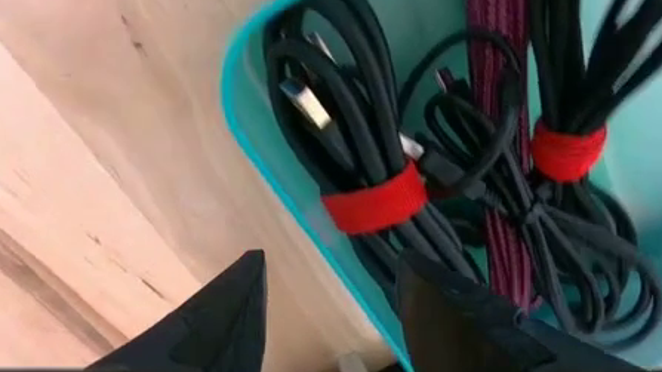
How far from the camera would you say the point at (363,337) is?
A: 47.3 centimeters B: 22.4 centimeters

B

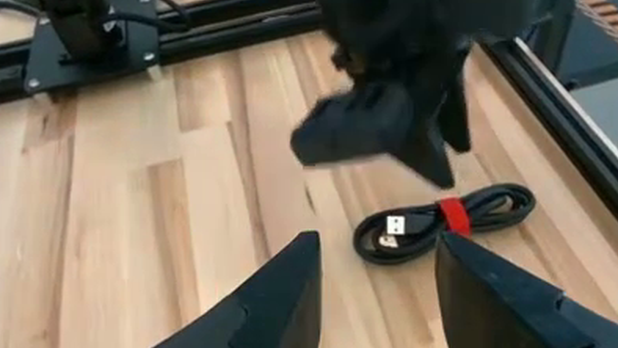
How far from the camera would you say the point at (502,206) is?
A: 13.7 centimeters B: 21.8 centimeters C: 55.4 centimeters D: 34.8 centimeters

D

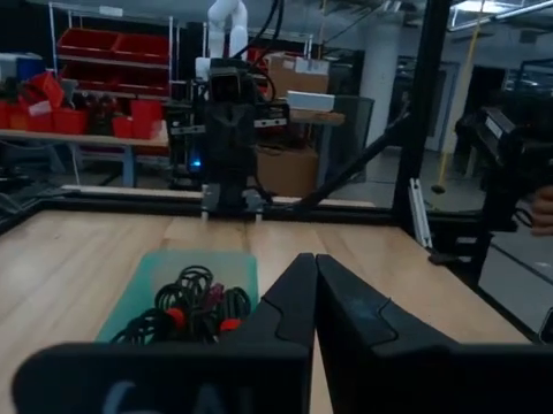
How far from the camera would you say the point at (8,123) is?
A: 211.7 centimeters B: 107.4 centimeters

A

